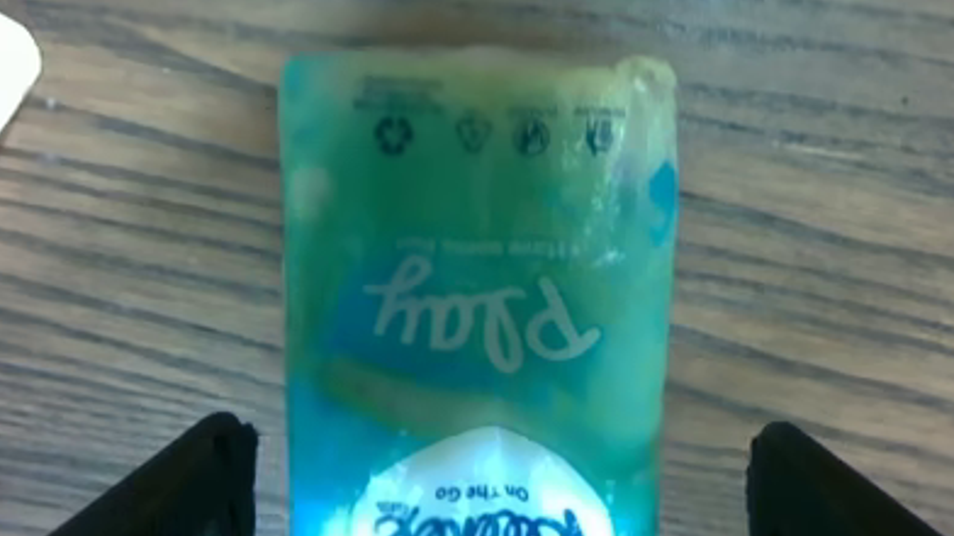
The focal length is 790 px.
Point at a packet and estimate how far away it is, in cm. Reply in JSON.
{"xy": [483, 181], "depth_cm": 9.6}
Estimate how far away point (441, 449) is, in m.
0.099
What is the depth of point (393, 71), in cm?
9.8
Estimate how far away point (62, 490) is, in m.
0.132
